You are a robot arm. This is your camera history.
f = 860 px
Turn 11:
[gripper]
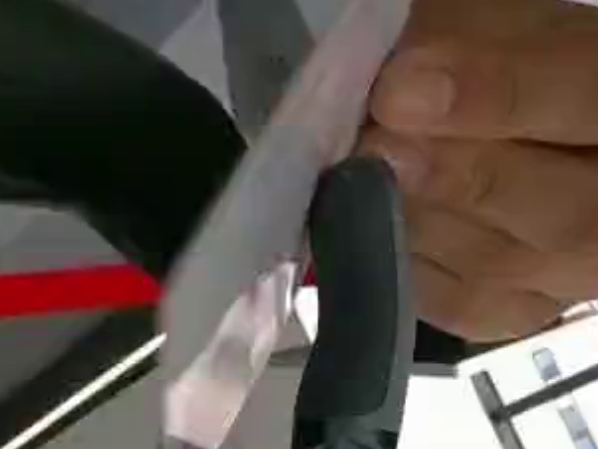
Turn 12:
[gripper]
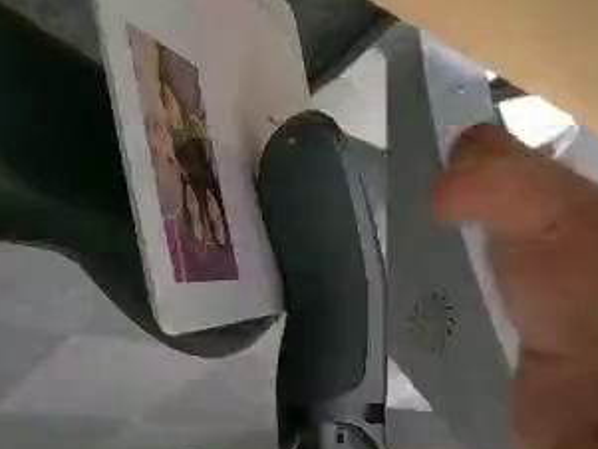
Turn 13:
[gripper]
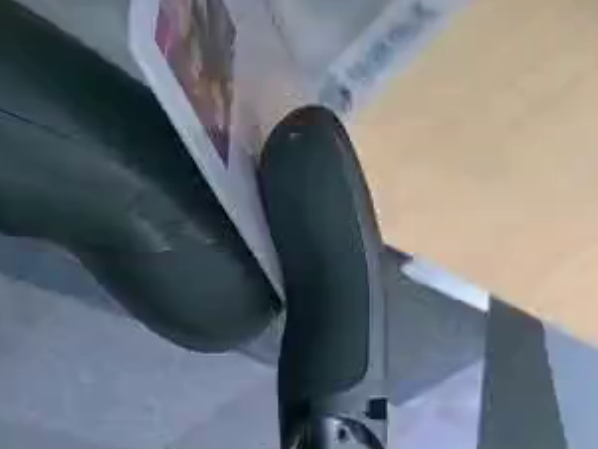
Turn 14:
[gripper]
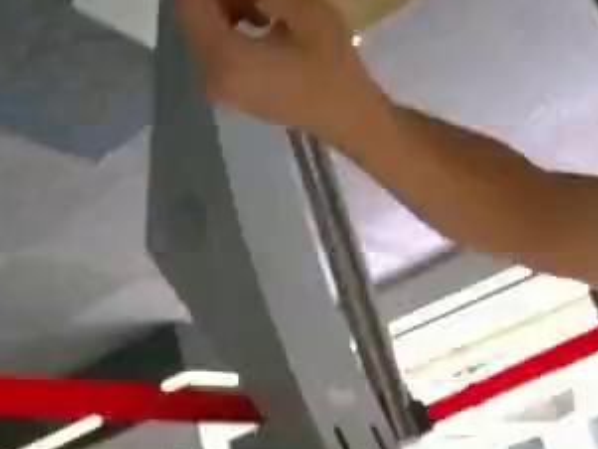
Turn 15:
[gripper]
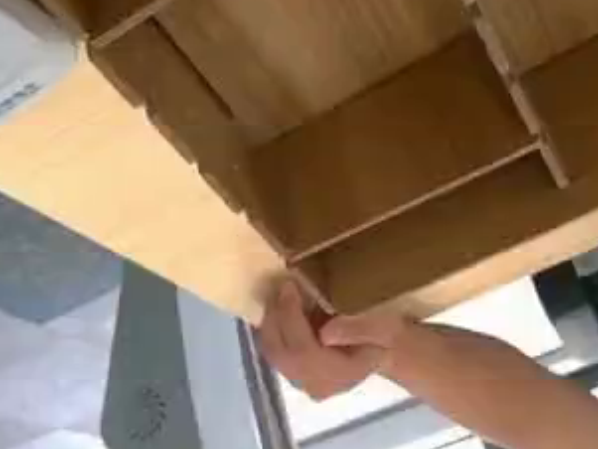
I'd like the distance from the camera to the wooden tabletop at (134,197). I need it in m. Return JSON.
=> {"result_m": 0.47}
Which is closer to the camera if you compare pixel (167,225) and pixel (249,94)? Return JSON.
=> {"result": "pixel (249,94)"}
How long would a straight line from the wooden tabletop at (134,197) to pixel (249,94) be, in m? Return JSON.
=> {"result_m": 0.17}
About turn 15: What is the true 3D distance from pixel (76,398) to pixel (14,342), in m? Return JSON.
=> {"result_m": 0.54}
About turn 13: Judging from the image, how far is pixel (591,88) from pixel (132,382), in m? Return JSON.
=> {"result_m": 1.79}
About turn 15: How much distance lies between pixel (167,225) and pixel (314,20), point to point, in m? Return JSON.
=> {"result_m": 0.23}
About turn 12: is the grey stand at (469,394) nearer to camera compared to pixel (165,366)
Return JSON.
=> {"result": true}
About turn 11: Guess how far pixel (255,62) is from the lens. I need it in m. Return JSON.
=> {"result_m": 1.40}
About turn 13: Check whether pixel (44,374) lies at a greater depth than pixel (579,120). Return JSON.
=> {"result": true}
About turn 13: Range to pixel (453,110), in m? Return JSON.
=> {"result_m": 0.25}
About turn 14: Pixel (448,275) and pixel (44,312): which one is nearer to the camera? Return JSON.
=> {"result": "pixel (44,312)"}
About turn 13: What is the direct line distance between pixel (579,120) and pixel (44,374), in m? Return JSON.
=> {"result_m": 1.78}
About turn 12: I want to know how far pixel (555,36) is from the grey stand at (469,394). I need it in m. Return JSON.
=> {"result_m": 0.90}
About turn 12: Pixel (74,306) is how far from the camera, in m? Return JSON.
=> {"result_m": 2.15}
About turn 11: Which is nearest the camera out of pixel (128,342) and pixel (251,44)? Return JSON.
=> {"result": "pixel (251,44)"}
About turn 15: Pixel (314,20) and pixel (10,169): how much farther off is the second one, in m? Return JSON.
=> {"result_m": 0.12}
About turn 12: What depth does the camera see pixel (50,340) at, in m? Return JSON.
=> {"result_m": 2.29}
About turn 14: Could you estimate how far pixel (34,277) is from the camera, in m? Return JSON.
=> {"result_m": 2.76}
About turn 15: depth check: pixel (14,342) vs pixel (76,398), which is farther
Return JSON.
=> {"result": "pixel (76,398)"}
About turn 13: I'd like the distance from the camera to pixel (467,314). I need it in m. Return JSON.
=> {"result_m": 1.80}
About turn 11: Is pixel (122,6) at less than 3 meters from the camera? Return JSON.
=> {"result": true}
